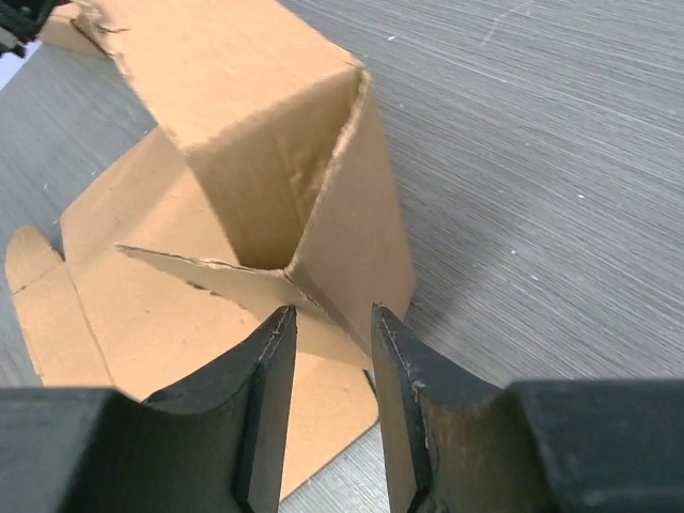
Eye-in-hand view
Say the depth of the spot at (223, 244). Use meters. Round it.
0.35 meters.
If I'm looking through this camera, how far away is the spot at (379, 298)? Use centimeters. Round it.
21 centimeters.
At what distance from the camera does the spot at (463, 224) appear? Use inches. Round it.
12 inches.
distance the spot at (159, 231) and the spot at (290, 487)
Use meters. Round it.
0.24 meters.
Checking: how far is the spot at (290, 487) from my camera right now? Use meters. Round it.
0.27 meters.
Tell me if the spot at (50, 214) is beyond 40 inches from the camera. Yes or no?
No.
